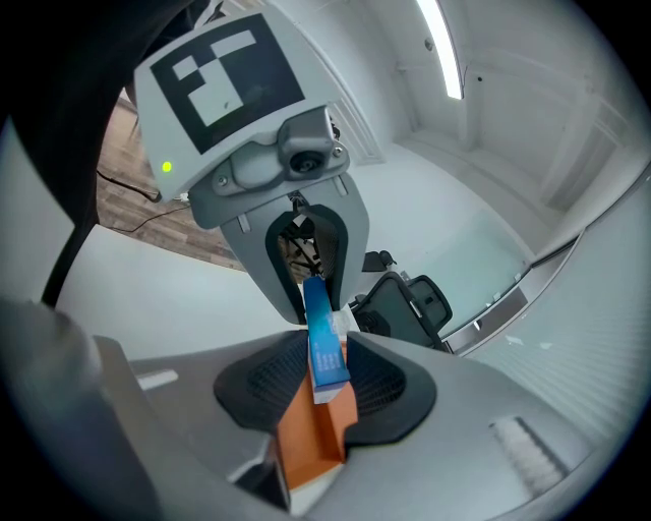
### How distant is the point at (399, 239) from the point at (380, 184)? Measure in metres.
Roughly 1.106 metres

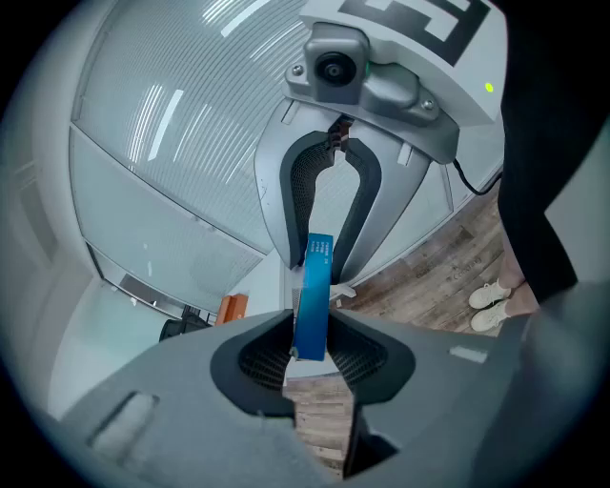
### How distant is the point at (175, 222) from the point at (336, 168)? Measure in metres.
Roughly 0.889 metres

